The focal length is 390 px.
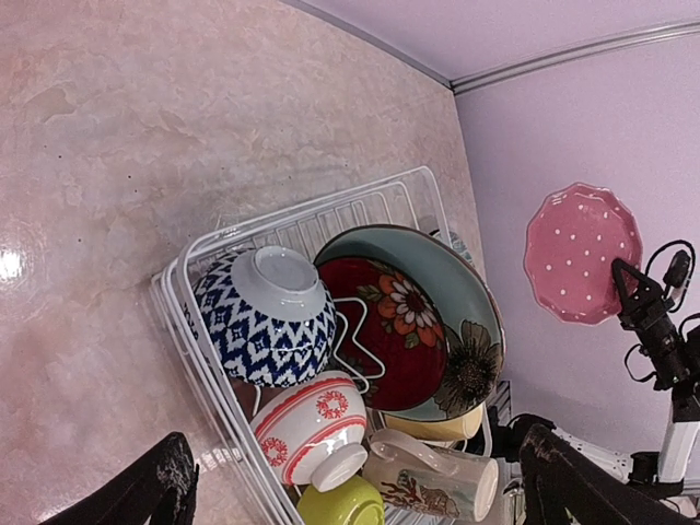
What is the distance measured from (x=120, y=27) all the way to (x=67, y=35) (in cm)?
5.4

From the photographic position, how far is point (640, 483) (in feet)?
1.55

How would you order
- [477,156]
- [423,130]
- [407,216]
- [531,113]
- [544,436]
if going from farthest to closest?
[477,156] > [531,113] > [423,130] > [407,216] > [544,436]

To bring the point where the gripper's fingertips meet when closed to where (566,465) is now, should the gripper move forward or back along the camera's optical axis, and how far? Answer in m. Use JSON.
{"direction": "back", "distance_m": 0.024}

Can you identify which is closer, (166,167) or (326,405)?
(326,405)

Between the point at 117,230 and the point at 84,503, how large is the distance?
0.832 feet

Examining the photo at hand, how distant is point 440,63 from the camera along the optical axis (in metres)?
0.75

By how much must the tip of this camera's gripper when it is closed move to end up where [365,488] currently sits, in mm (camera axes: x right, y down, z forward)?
(14, 176, 250)

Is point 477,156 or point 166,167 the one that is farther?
point 477,156

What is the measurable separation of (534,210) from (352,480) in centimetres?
69.2

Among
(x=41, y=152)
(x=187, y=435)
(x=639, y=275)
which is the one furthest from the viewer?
(x=639, y=275)

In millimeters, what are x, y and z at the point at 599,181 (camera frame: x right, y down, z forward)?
(529, -175, 691)

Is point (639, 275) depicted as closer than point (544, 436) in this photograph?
No

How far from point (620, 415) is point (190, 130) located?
976 mm

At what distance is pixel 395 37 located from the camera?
62.2 centimetres

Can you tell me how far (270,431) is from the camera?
250mm

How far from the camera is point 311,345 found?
0.24 metres

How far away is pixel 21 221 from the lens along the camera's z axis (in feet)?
0.66

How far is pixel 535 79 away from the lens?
0.75m

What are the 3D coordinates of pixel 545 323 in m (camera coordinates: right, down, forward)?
(0.444, 0.137, 0.801)

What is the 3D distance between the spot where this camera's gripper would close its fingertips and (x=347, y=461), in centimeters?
19.2

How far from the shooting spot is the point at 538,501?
7.9 centimetres

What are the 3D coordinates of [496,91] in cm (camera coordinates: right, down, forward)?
(34.3, -40.7, 80.9)

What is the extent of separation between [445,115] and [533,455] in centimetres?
76.8

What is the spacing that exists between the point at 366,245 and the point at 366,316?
0.06 meters

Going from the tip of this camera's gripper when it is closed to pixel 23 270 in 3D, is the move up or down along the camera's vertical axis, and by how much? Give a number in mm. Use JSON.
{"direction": "up", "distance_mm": 46}

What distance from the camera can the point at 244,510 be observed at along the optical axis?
0.31m
